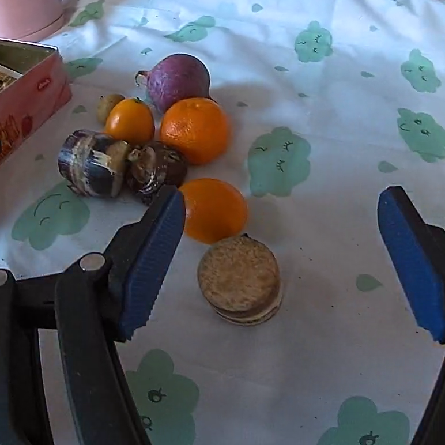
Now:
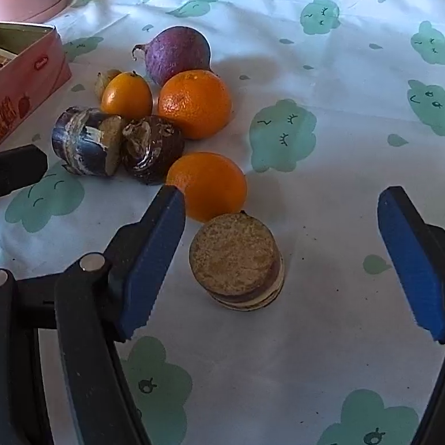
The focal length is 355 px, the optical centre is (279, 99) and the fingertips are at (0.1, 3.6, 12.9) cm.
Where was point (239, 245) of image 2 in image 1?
[244, 265]
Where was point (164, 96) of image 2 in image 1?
[167, 122]
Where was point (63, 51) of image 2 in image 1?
[65, 73]
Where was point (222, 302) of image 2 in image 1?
[227, 318]
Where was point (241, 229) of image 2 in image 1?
[245, 251]
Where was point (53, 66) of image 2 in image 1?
[55, 86]
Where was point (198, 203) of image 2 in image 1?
[203, 226]
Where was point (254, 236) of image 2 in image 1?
[258, 257]
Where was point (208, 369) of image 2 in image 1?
[214, 379]
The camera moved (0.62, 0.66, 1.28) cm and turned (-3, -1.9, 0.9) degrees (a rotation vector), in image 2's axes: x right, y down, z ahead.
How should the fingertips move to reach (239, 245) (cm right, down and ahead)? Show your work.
In image 1: (244, 265)
Lens distortion: large, but it has little effect on this depth
With the camera's turn undone = (244, 265) rotated by (3, 1.9, -0.9) degrees = (259, 243)
Parallax in x = 259 − 239 = 20 px
Pixels from centre = 259 − 279 = -20 px
Depth = (focal length × move right − pixels from centre × move ahead) ÷ parallax = (355 × 0.62 − (-20) × 1.28) ÷ 20 = (220.1 − (-25.6)) ÷ 20 = 245.7 ÷ 20 = 12.3 cm
Right of the camera ≈ -1.5 cm
Down from the camera ≈ 5.4 cm
Offset = (right, down, depth) − fingertips = (-1.5, 5.4, 12.3) − (0.1, 3.6, 12.9) = (-1.6, 1.8, -0.6) cm
Is that point where the fingertips would close? maybe
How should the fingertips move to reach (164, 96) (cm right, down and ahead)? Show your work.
In image 1: (167, 122)
Lens distortion: small
With the camera's turn undone = (167, 122) rotated by (3, 1.9, -0.9) degrees = (180, 105)
Parallax in x = 180 − 164 = 16 px
Pixels from centre = 180 − 279 = -99 px
Depth = (focal length × move right − pixels from centre × move ahead) ÷ parallax = (355 × 0.62 − (-99) × 1.28) ÷ 16 = (220.1 − (-126.72)) ÷ 16 = 346.82 ÷ 16 = 21.7 cm
Right of the camera ≈ -7.3 cm
Down from the camera ≈ -0.2 cm
Offset = (right, down, depth) − fingertips = (-7.3, -0.2, 21.7) − (0.1, 3.6, 12.9) = (-7.4, -3.8, 8.8) cm
Is that point where the fingertips would close? no
